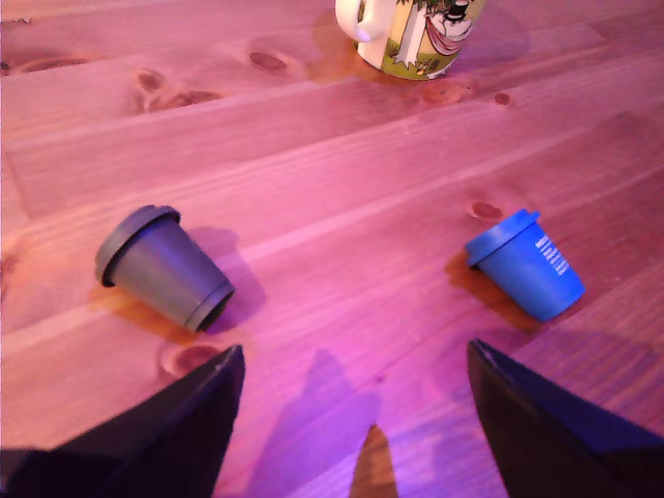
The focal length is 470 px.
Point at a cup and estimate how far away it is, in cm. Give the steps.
Pixel: (515, 253)
Edge pixels: (495, 225), (552, 317)
Apparent size = sqrt((552 - 495)^2 + (317 - 225)^2) = 108 px
Physical size ≈ 4.5 cm
Distance from the camera = focal length * physical size / apparent size = 470 * 4.5 / 108 = 19.6 cm
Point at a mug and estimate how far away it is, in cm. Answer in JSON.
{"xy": [411, 38], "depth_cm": 27.1}
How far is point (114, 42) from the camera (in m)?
0.260
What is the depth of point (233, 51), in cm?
27.6
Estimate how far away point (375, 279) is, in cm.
20.4
